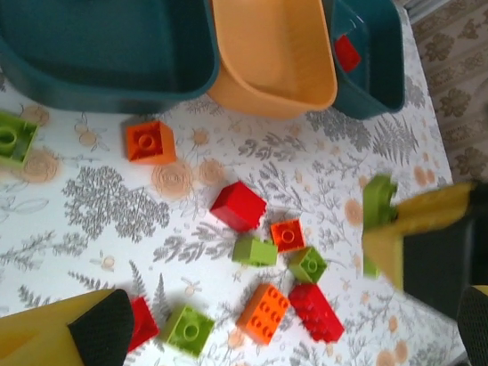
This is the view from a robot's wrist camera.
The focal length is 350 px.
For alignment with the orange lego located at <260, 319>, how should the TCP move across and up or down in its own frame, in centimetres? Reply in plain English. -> The sideways and vertical offset from the gripper's axis to the orange lego located at <260, 319> is 2.8 cm to the left and 18.8 cm down.
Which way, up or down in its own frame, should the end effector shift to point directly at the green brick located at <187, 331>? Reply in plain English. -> In the gripper frame, the vertical direction toward the green brick located at <187, 331> is down.
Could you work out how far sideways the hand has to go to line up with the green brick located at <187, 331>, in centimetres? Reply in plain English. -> Compared with the fingertips, the green brick located at <187, 331> sits off to the side by 8.5 cm to the left.
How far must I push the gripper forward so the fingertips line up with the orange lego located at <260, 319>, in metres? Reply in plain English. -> Along the gripper's pointing direction, the orange lego located at <260, 319> lies ahead of the fingertips by 0.162 m.
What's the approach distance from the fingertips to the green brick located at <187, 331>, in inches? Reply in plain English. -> Projected onto the approach axis, the distance from the fingertips to the green brick located at <187, 331> comes to 5.1 in.
